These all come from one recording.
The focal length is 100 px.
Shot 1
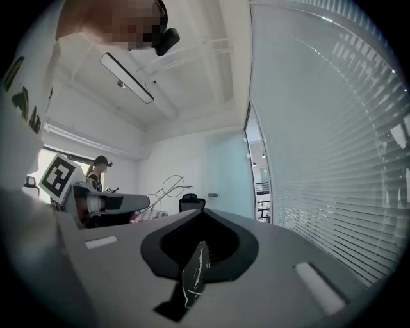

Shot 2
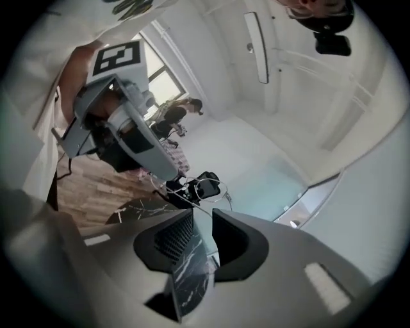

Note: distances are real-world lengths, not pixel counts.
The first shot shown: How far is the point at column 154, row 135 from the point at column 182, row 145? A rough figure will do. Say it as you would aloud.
four feet
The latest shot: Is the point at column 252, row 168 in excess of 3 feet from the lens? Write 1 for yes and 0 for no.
1
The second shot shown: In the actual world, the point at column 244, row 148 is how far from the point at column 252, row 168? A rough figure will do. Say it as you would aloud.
two feet
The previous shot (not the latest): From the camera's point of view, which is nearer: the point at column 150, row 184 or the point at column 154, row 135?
the point at column 150, row 184
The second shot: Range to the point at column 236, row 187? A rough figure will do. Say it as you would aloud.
six feet
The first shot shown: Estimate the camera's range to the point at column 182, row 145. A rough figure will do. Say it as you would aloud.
eight feet
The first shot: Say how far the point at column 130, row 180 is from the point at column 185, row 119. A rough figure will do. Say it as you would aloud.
nine feet
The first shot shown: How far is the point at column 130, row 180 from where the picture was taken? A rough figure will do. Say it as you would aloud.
nine feet
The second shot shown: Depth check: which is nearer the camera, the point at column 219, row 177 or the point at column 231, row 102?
the point at column 219, row 177
